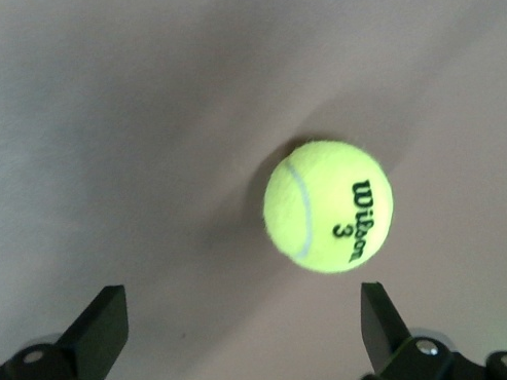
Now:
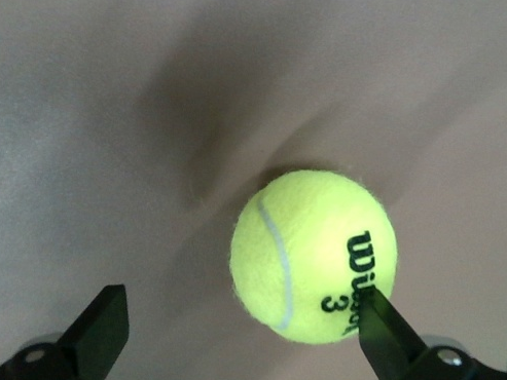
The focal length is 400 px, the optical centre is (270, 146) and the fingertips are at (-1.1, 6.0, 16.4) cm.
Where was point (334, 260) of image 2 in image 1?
[342, 198]
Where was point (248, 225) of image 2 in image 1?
[278, 177]
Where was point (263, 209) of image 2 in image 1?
[290, 165]
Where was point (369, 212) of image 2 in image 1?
[369, 167]
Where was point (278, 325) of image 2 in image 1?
[300, 251]
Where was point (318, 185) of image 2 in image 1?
[331, 148]
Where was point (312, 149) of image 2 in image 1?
[325, 124]
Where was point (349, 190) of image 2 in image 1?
[354, 152]
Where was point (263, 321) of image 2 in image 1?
[288, 252]
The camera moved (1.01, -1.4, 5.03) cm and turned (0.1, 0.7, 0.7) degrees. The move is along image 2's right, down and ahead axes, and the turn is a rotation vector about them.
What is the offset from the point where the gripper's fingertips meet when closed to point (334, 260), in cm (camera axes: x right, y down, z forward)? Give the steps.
In image 1: (342, 198)
Lens distortion: small
Without the rotation = (342, 198) rotated by (-0.1, -0.7, -0.7) degrees = (338, 198)
Shift in y = 198 - 260 = -62 px
Pixels from centre = 198 - 146 = 52 px
Depth = (focal length * move down - pixels from centre * move ahead) / shift = (400 * (-1.4) - 52 * 5.03) / (-62) = (-560 - 261.56) / (-62) = -821.56 / (-62) = 13.3 cm
Right of the camera = (x - centre x) * depth / focal length = (334 - 270) * 13.3 / 400 = 2.1 cm
Down from the camera = (y - centre y) * depth / focal length = (260 - 146) * 13.3 / 400 = 3.8 cm
From the fingertips = (right, down, depth) - fingertips = (2.1, 3.8, 13.3) - (-1.1, 6.0, 16.4) = (3.2, -2.2, -3.1) cm
Would closing now pinch that exact spot? no
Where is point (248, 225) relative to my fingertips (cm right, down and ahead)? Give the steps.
In image 1: (278, 177)
Lens distortion: small
Without the rotation = (278, 177) rotated by (-0.1, -0.7, -0.7) degrees = (273, 178)
Shift in y = 178 - 225 = -47 px
Pixels from centre = 178 - 146 = 32 px
Depth = (focal length * move down - pixels from centre * move ahead) / shift = (400 * (-1.4) - 32 * 5.03) / (-47) = (-560 - 160.96) / (-47) = -720.96 / (-47) = 15.3 cm
Right of the camera = (x - centre x) * depth / focal length = (248 - 270) * 15.3 / 400 = -0.8 cm
Down from the camera = (y - centre y) * depth / focal length = (225 - 146) * 15.3 / 400 = 3.0 cm
From the fingertips = (right, down, depth) - fingertips = (-0.8, 3.0, 15.3) - (-1.1, 6.0, 16.4) = (0.3, -3.0, -1.1) cm
Would closing now pinch that exact spot? no
